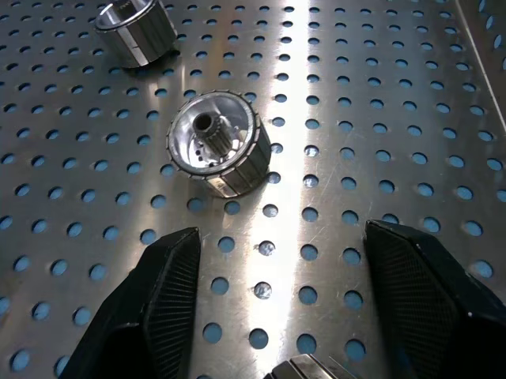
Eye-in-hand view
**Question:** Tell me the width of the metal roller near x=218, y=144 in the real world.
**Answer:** Close to 39 millimetres.

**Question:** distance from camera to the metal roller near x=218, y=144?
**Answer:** Maybe 106 millimetres.

